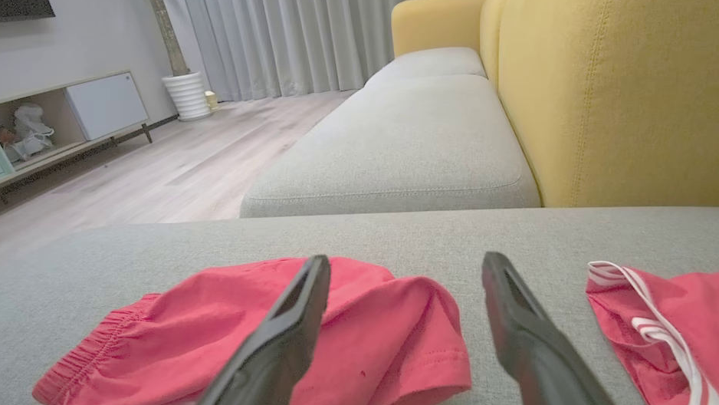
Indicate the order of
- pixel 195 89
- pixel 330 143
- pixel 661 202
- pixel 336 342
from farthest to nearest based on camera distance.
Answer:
pixel 195 89, pixel 330 143, pixel 661 202, pixel 336 342

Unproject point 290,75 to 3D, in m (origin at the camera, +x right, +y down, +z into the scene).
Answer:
(-0.682, -1.264, 3.997)

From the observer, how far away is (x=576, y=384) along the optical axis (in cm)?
6.0

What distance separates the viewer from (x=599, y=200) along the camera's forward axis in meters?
0.525

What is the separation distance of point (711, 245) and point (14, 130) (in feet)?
10.143

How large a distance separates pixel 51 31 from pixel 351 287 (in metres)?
3.282

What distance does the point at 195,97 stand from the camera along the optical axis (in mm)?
3494

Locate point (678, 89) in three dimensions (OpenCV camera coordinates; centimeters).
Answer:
(39.6, -14.3, 43.4)

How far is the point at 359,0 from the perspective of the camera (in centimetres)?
356.9

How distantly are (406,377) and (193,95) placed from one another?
3728 millimetres

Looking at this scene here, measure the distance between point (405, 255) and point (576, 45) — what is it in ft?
1.250

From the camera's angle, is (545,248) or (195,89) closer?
(545,248)

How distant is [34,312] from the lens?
1.343 feet

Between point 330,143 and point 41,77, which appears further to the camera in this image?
point 41,77

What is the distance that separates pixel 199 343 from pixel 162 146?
287.2 cm

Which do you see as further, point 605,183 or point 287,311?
point 605,183

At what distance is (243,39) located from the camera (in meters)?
3.935

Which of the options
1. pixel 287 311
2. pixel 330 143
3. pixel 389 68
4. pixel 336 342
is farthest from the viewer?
pixel 389 68

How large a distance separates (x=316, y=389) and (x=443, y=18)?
2.855 metres

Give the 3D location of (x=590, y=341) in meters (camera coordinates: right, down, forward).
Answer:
(0.162, 0.097, 0.240)

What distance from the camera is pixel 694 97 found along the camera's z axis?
0.432m

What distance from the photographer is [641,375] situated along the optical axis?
0.659ft

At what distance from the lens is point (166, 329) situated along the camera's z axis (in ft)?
0.825
